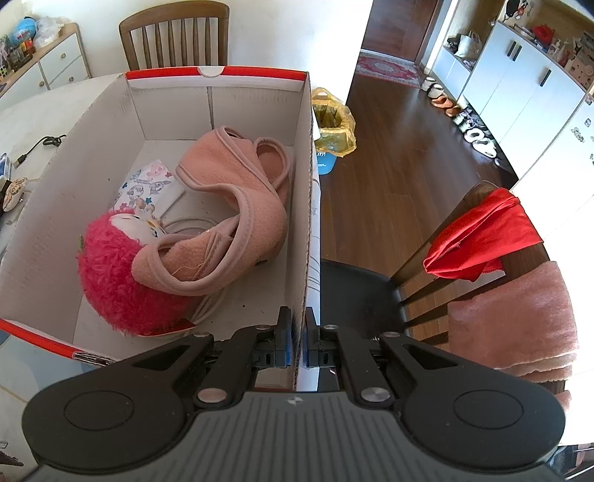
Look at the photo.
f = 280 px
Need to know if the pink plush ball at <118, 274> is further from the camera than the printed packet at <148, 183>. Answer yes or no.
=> No
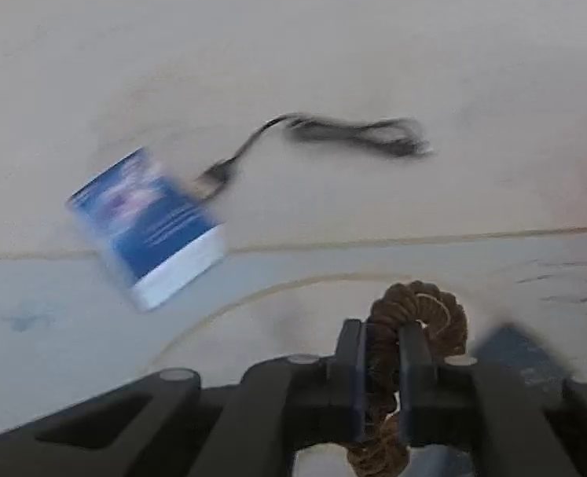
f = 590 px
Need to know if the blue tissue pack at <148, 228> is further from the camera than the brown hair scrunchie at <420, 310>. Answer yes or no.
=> Yes
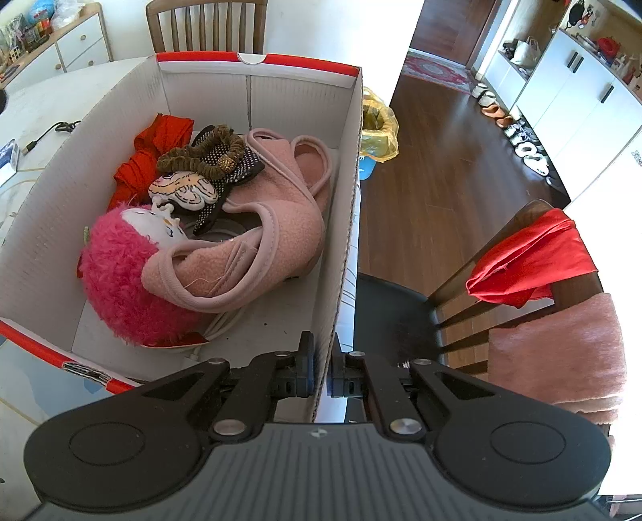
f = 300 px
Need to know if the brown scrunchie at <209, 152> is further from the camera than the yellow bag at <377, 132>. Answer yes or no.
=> No
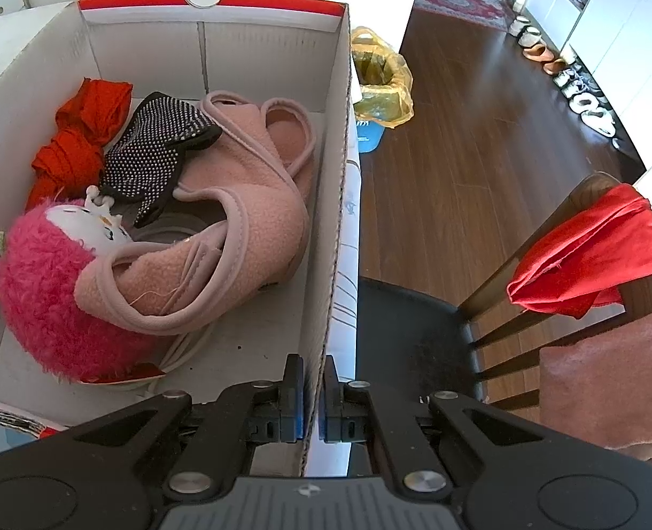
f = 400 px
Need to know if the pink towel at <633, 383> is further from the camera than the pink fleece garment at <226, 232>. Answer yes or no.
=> Yes
